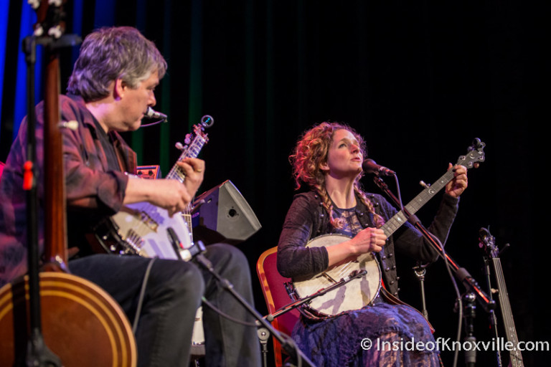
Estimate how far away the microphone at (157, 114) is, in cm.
234.0
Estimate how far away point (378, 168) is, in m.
3.176
